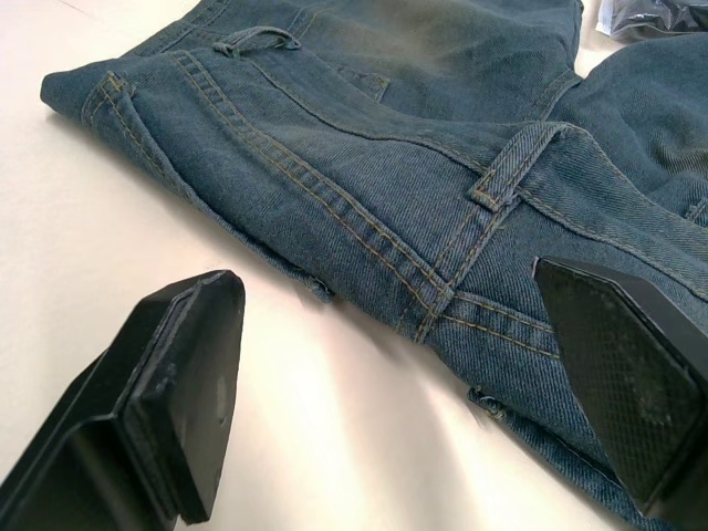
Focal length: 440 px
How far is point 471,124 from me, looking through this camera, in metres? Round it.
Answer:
0.22
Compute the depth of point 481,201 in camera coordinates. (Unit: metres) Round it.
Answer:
0.17
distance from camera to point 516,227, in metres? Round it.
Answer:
0.17
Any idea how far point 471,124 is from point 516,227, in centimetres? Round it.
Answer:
7
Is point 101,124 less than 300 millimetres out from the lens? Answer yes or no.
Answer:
Yes.
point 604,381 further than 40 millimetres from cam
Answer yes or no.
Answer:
Yes.
